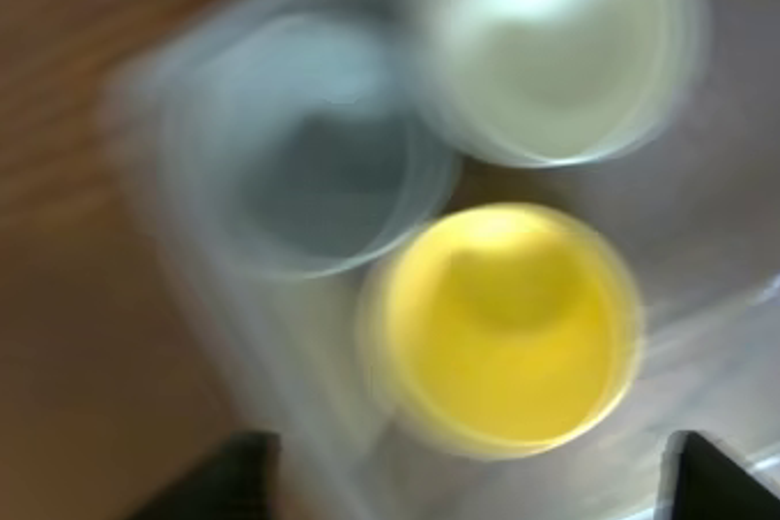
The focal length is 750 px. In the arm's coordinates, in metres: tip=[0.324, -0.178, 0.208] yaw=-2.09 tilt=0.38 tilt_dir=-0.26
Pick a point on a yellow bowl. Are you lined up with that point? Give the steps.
Yellow bowl: pixel (505, 300)
Going straight down, the gripper lands at: (500, 266)
Gap right in the picture ≈ 0.001 m
Gap up in the picture ≈ -0.014 m
Picture right, in the arm's axes = (cos(yaw), sin(yaw)) = (cos(-2.09), sin(-2.09)) = (-0.496, -0.868)
Picture up, in the arm's axes = (-sin(yaw), cos(yaw)) = (0.868, -0.496)
Move = gap right * picture right + gap up * picture up = 0.001 * (-0.496, -0.868) + (-0.014) * (0.868, -0.496) = (-0.013, 0.006) m
Target = tip + move = (0.324, -0.178) + (-0.013, 0.006) = (0.311, -0.172) m
Length of the move = sqrt((-0.013)^2 + 0.006^2) = 0.014 m
Lined up (within 0.02 m)? 0.014 < 0.02, so yes
